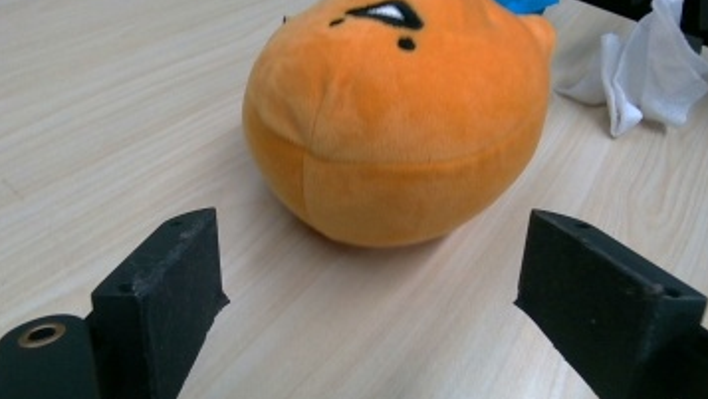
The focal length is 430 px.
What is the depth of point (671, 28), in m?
0.257
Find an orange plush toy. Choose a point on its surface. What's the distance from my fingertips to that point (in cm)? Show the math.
Where the fingertips would meet: pixel (369, 235), depth ≈ 11.4 cm
Orange plush toy: pixel (395, 102), depth ≈ 13.6 cm
Forward = object depth - fingertip depth = 13.6 - 11.4 = 2.2 cm
Right of the fingertips ≈ 1.0 cm
Down from the fingertips ≈ -4.0 cm
Total distance = √(forward² + right² + down²) = √(2.2² + 1.0² + (-4.0)²) = 4.7 cm
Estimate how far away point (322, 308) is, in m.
0.184
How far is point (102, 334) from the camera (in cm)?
6.6
